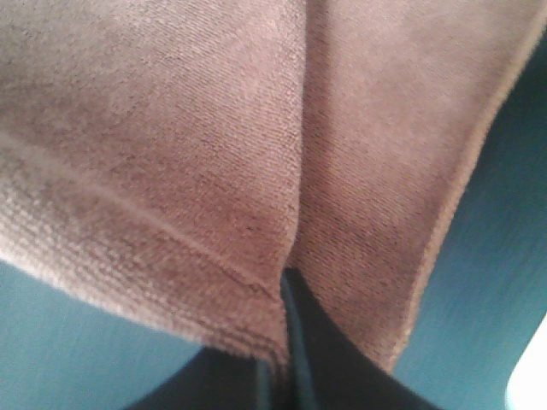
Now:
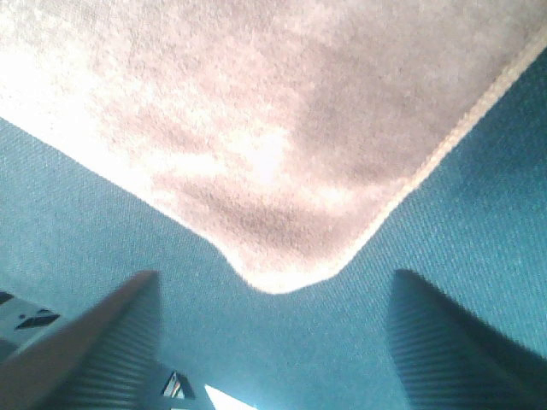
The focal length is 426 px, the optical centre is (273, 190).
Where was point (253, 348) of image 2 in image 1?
out of view
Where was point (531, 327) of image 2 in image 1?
out of view
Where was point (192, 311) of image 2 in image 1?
out of view
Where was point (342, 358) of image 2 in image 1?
out of view
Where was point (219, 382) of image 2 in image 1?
out of view
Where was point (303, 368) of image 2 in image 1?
out of view
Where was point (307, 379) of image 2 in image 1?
out of view
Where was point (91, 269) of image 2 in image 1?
out of view
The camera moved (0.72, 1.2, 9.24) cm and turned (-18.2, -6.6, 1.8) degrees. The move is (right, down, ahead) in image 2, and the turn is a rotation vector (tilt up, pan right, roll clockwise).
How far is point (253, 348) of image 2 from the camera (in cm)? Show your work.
Same point in image 1: out of view, so can't triangulate
Depth ~ 26.9 cm
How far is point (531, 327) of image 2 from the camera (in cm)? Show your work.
Same point in image 1: out of view, so can't triangulate
Depth ~ 20.3 cm
